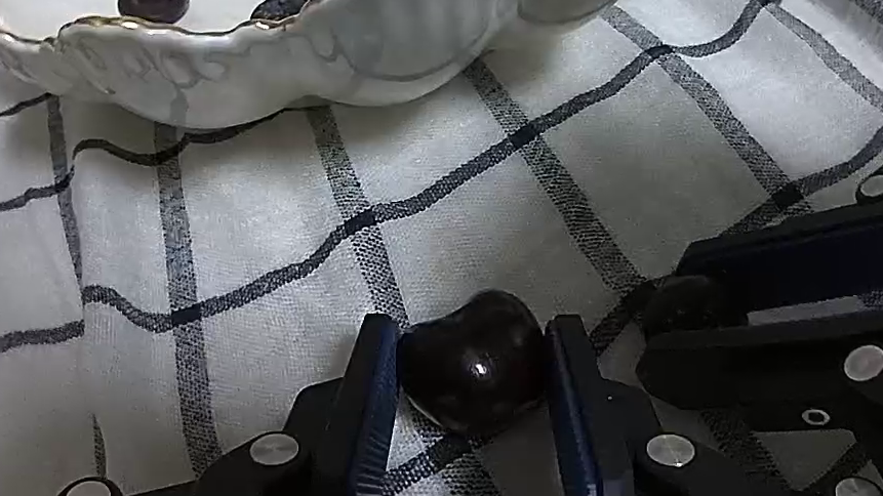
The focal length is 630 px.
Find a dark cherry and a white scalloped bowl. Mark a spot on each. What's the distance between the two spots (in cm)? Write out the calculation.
Dark cherry: pixel (475, 365), depth ~ 11.0 cm
White scalloped bowl: pixel (384, 32), depth ~ 12.4 cm
Difference across the image ~ 6.5 cm
Depth difference = 12.4 - 11.0 = 1.4 cm
Distance = sqrt(difference across the image**2 + depth difference**2) = sqrt(6.5**2 + 1.4**2) = 6.6 cm
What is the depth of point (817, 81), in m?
0.178
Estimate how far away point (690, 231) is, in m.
0.151
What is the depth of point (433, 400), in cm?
11.2
